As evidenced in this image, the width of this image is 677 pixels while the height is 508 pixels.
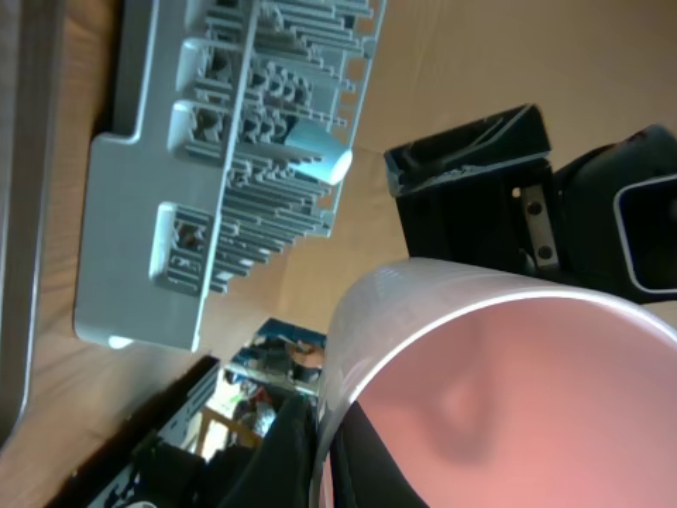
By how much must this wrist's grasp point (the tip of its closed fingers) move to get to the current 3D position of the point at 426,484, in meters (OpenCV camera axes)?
(0.029, 0.030, 0.032)

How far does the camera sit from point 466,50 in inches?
32.12

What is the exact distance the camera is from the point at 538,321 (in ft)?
0.379

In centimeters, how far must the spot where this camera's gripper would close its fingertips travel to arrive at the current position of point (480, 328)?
6.0

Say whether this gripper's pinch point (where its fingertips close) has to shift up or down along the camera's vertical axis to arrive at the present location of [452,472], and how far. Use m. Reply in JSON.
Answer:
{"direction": "down", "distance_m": 0.027}

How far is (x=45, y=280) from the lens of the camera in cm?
30.6

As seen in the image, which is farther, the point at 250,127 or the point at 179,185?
the point at 250,127

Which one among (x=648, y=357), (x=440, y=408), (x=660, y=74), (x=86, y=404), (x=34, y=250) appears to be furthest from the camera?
(x=660, y=74)

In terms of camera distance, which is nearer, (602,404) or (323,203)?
(602,404)

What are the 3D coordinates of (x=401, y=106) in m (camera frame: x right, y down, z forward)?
(0.117, -0.276, 0.863)

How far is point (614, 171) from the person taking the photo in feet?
0.618

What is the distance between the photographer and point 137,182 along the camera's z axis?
313mm

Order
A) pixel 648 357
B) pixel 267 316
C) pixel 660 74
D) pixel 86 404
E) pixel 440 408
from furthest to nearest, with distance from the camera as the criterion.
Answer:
pixel 267 316
pixel 660 74
pixel 86 404
pixel 440 408
pixel 648 357

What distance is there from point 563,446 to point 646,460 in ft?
0.064

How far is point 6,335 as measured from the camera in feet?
0.908

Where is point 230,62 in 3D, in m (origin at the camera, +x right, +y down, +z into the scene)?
(-0.070, -0.123, 0.292)

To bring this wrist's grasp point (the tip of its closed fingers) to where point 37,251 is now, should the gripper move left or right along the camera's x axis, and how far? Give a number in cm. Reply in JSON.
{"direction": "left", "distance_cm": 18.0}

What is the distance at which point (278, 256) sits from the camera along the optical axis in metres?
0.912

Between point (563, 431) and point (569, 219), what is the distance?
107 mm

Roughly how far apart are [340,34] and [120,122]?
16.07 inches

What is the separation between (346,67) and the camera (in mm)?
737

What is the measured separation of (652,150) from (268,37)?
44.3cm

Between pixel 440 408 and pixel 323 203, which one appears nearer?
pixel 440 408

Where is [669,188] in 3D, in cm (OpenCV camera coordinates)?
(11.8, -2.4, 16.7)

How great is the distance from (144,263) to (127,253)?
0.014 m

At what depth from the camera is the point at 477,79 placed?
32.46 inches

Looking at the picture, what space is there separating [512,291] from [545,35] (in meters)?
0.862
